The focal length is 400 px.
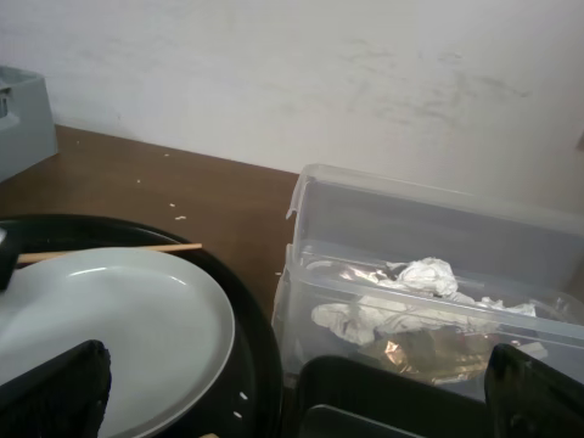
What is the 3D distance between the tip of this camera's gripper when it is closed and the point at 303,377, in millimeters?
170

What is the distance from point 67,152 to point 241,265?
1.130 feet

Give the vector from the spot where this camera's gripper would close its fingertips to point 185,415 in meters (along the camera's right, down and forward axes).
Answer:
(-0.069, 0.092, 0.160)

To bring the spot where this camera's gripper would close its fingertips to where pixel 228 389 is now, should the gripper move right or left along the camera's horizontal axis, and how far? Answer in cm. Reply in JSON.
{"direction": "left", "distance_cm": 4.5}

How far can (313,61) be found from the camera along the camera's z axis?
1.798 feet

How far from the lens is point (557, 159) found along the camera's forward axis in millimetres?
565

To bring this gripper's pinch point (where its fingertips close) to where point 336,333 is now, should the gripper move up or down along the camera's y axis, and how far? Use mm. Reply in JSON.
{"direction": "down", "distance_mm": 44}

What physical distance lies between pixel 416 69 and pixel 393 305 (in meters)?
0.400

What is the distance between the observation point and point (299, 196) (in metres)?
0.329

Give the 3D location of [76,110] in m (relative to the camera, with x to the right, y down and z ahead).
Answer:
(-0.346, -0.175, 0.632)

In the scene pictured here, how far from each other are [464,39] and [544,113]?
156 millimetres

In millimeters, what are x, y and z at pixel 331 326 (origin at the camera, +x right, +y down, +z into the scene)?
(27, 73, 267)

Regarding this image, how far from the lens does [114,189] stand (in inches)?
19.61

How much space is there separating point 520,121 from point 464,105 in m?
0.082

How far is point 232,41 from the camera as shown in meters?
0.550

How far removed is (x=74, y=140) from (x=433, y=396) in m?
0.594

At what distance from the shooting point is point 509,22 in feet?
1.606

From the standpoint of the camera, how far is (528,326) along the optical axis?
0.780ft

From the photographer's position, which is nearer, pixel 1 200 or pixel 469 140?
pixel 1 200

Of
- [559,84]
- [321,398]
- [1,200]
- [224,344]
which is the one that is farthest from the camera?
[559,84]

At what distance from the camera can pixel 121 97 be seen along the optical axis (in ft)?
2.006

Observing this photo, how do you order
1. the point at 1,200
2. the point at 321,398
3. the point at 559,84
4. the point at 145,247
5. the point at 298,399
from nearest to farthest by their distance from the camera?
the point at 298,399, the point at 321,398, the point at 145,247, the point at 1,200, the point at 559,84

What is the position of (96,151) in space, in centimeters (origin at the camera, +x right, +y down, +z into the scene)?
(-28.9, -10.0, 58.4)

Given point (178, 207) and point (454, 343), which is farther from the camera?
point (178, 207)

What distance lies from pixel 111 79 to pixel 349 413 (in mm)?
571

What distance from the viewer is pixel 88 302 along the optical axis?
12.64 inches

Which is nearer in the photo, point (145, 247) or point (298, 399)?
point (298, 399)
